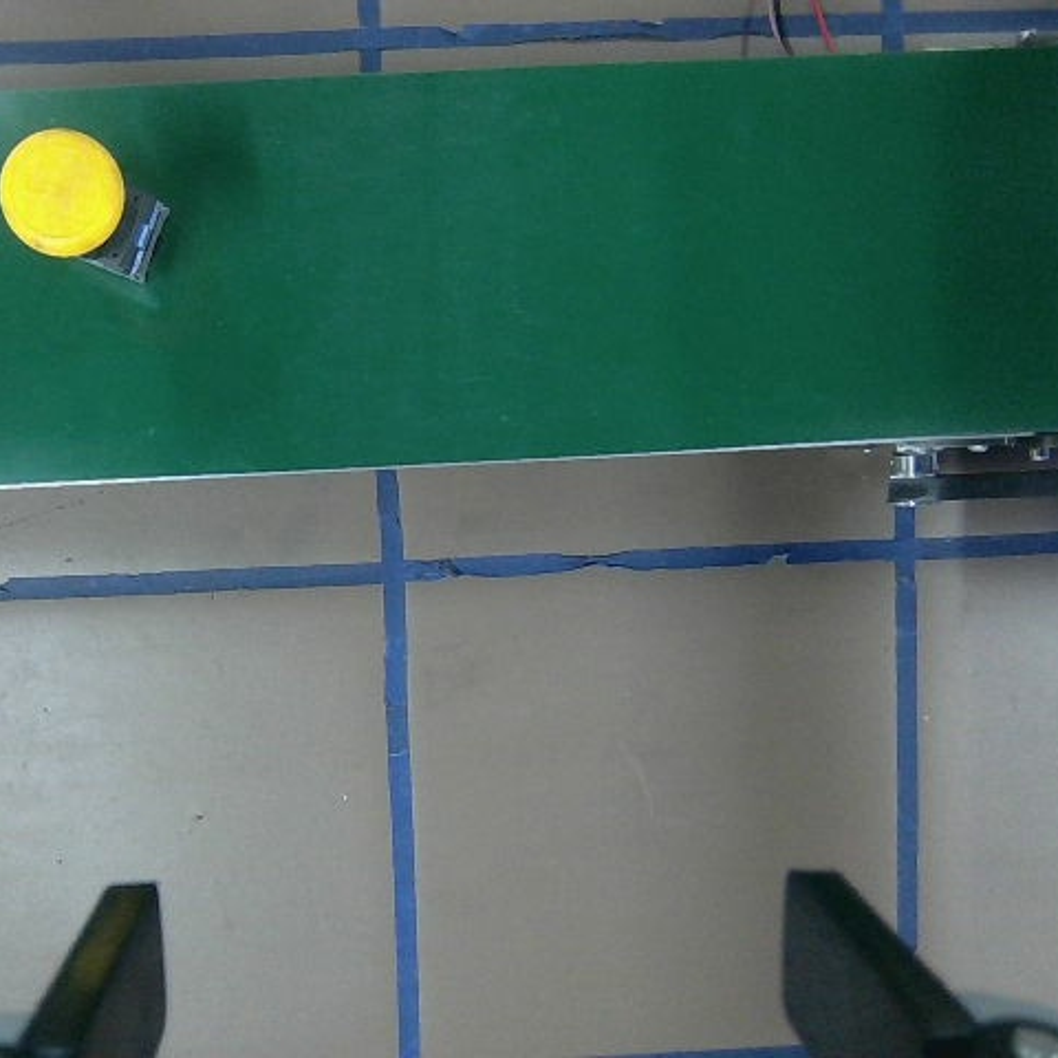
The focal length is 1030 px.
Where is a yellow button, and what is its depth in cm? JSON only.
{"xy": [60, 181], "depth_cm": 35.7}
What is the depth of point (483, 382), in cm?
39.5
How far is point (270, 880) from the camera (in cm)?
48.2
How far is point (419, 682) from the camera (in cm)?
47.7
